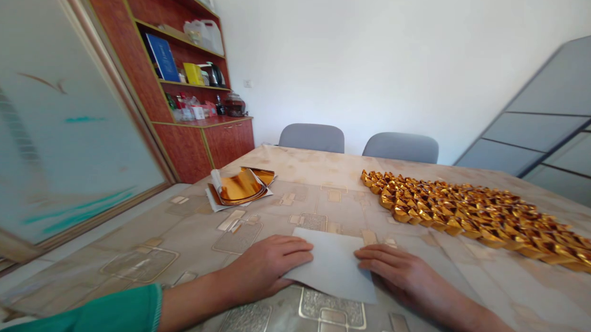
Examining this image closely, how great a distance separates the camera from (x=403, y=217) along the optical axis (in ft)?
1.170

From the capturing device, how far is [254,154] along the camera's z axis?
2.444 ft

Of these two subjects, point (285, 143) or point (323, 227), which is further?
point (285, 143)

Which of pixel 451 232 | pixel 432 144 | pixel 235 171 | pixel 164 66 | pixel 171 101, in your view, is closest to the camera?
pixel 451 232

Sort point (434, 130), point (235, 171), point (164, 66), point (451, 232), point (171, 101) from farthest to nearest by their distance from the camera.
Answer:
1. point (434, 130)
2. point (171, 101)
3. point (164, 66)
4. point (235, 171)
5. point (451, 232)

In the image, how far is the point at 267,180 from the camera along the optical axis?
509 millimetres

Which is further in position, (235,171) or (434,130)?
(434,130)

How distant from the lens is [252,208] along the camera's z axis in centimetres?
39.1

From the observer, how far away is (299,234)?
31.9 centimetres

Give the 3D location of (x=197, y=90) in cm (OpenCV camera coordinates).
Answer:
(-94.4, -98.5, 151.9)

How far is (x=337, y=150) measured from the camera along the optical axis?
0.914m

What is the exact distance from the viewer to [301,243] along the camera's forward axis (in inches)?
10.68

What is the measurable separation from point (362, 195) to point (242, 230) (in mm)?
349

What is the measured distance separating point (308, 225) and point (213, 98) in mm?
2012

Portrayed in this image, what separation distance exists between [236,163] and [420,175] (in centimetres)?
78.5

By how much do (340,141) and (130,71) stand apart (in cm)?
140.8

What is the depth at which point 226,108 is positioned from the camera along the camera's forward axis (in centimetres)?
171.9

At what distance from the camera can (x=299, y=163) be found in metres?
0.655

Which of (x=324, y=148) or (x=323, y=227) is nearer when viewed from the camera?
(x=323, y=227)

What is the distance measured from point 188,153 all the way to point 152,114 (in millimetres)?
419

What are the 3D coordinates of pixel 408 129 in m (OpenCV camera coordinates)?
(1.262, -0.542, 1.531)

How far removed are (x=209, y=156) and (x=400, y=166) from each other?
1.390 m

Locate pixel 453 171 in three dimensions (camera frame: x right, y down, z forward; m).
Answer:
(0.785, 0.037, 0.670)
